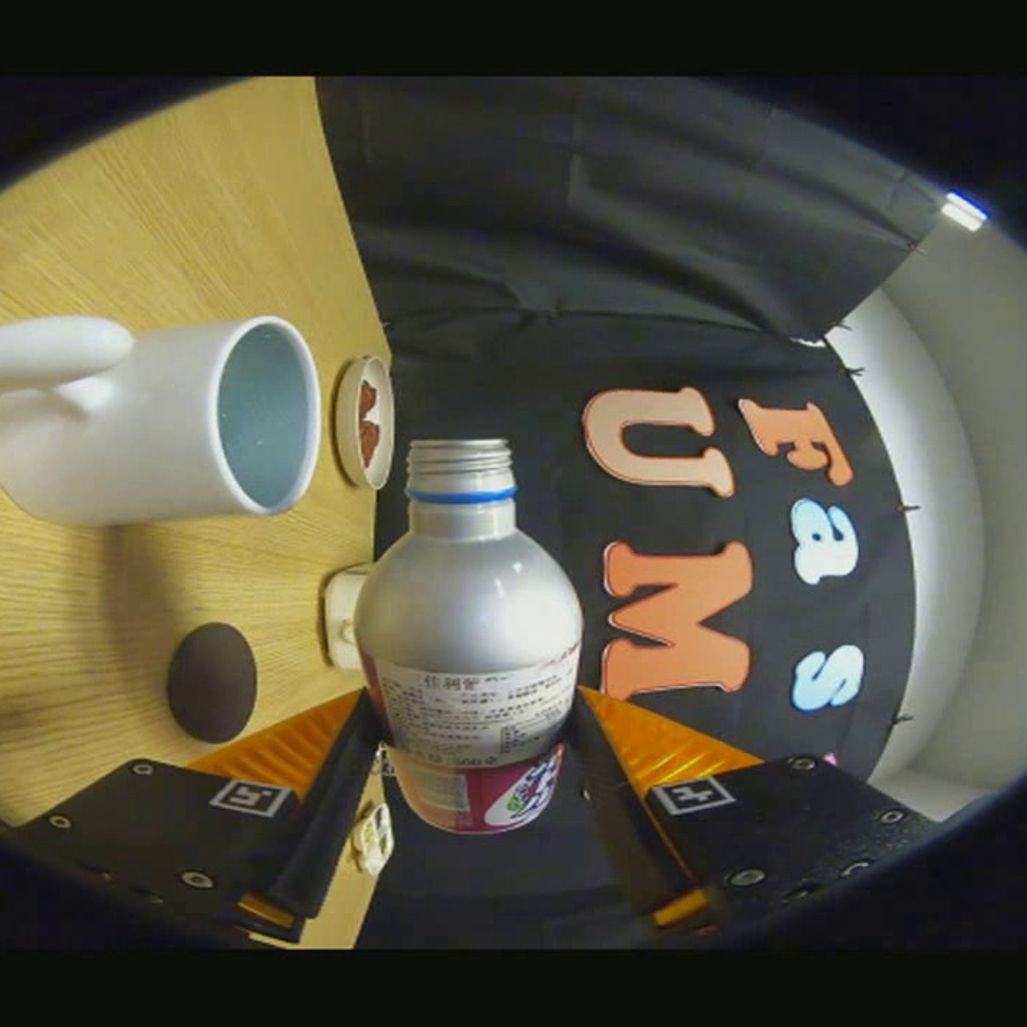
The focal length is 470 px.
Q: Suppose a toss meant for the white cup hit the bottle at (468,628) instead. Did it go wide to the right or left of the target, as seen by the camera?
A: right
Q: A crop window is centered on the bottle at (468,628). To re-center it on the white cup, which way should it slide, right or left?
A: left
